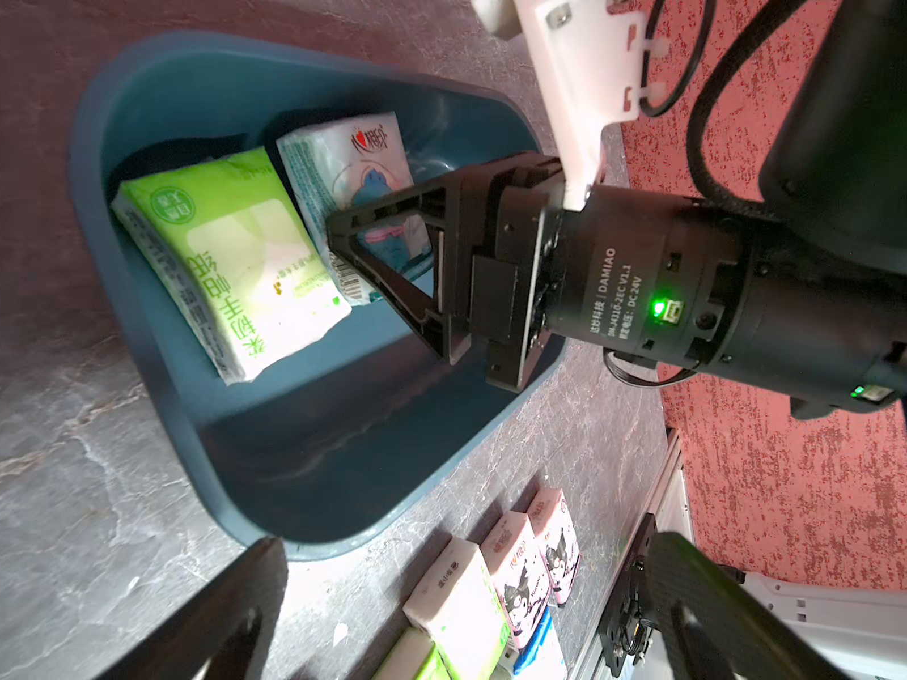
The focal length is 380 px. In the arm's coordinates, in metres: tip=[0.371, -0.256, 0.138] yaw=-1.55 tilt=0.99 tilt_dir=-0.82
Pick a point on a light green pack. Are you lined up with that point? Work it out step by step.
Light green pack: at (234, 258)
Where the gripper would land if lowered straight down: (271, 481)
Gap right in the picture ~ -0.029 m
Gap up in the picture ~ 0.083 m
Picture right, in the arm's axes = (cos(yaw), sin(yaw)) = (cos(-1.55), sin(-1.55)) = (0.021, -1.000)
Picture up, in the arm's axes = (-sin(yaw), cos(yaw)) = (1.000, 0.021)
Move = gap right * picture right + gap up * picture up = -0.029 * (0.021, -1.000) + 0.083 * (1.000, 0.021) = (0.082, 0.031) m
Target = tip + move = (0.371, -0.256) + (0.082, 0.031) = (0.453, -0.225) m
Length of the move = sqrt(0.082**2 + 0.031**2) = 0.088 m
Lined up (within 0.02 m)? 0.088 >= 0.02, so no
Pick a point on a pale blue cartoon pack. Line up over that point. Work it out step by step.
Pale blue cartoon pack: at (352, 158)
Where the gripper would land if lowered straight down: (271, 481)
Gap right in the picture ~ 0.006 m
Gap up in the picture ~ 0.127 m
Picture right, in the arm's axes = (cos(yaw), sin(yaw)) = (cos(-1.55), sin(-1.55)) = (0.021, -1.000)
Picture up, in the arm's axes = (-sin(yaw), cos(yaw)) = (1.000, 0.021)
Move = gap right * picture right + gap up * picture up = 0.006 * (0.021, -1.000) + 0.127 * (1.000, 0.021) = (0.127, -0.003) m
Target = tip + move = (0.371, -0.256) + (0.127, -0.003) = (0.498, -0.259) m
Length of the move = sqrt(0.127**2 + (-0.003)**2) = 0.127 m
Already lined up (within 0.02 m)? 0.127 >= 0.02, so no
